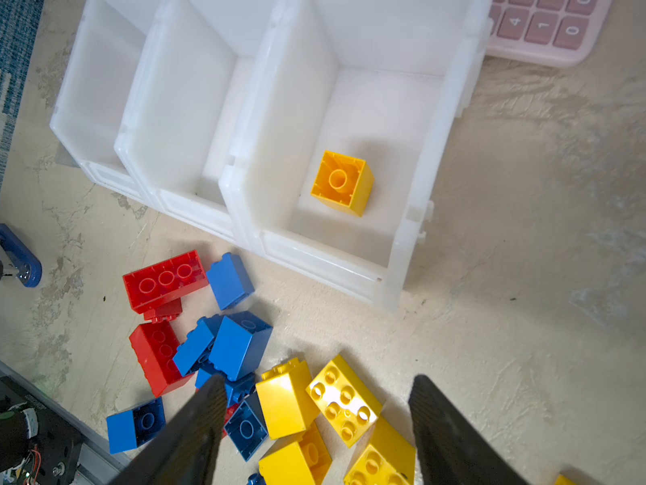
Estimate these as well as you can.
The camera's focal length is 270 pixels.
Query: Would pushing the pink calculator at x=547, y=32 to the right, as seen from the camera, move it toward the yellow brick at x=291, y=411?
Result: No
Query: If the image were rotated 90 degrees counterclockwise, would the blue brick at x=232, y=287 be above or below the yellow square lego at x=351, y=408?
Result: Below
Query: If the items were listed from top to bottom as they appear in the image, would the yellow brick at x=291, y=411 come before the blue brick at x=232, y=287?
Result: No
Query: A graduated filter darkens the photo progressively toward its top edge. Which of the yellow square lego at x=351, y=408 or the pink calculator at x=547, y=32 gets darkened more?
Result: The pink calculator
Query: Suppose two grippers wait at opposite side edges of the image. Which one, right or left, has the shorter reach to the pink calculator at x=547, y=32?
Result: Right
